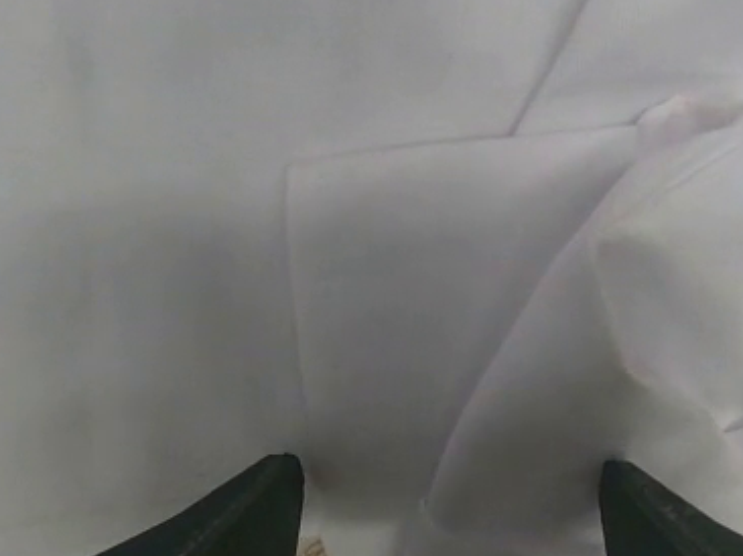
Operator: Left or right: which way must the jaws travel to line up with the white cloth seen at (80,317)?
Robot: left
